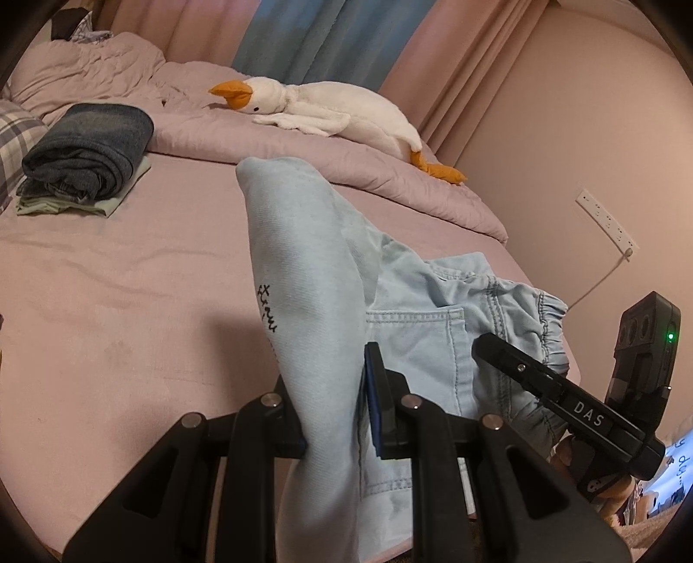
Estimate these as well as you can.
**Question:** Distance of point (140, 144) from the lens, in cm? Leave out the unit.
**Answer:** 29.5

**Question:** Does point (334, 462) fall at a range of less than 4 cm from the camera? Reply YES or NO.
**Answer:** NO.

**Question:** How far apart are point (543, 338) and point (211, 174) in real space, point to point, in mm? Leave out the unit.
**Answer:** 549

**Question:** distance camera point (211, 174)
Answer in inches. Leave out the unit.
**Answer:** 17.0

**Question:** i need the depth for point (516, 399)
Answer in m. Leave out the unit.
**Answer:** 0.141

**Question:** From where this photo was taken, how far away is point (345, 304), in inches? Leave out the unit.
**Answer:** 4.2

